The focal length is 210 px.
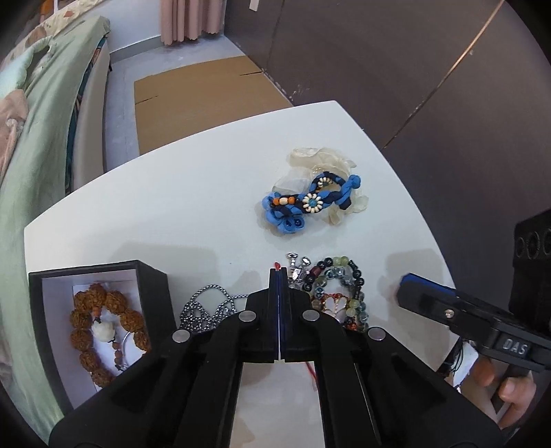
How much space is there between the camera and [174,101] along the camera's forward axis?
75.8 centimetres

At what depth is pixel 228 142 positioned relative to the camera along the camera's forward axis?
0.642ft

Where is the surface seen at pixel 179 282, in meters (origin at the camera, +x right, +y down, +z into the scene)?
(-0.073, 0.047, 0.145)

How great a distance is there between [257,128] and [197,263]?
14.8 centimetres

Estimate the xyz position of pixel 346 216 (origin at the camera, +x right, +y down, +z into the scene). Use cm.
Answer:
(6.7, -0.4, 19.3)

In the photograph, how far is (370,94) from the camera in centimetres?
52.3

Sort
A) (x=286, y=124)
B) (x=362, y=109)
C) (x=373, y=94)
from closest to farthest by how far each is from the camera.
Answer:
(x=286, y=124) < (x=373, y=94) < (x=362, y=109)

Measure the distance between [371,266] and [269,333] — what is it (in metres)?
0.142

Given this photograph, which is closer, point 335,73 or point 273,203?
point 273,203

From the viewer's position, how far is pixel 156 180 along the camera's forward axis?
0.549 feet

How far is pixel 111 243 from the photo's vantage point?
14.0 cm

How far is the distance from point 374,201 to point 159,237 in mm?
207

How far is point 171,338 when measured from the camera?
0.063m

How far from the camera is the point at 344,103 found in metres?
0.629

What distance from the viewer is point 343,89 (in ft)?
1.965

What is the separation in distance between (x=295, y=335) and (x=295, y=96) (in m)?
0.974

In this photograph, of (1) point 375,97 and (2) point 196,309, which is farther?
(1) point 375,97
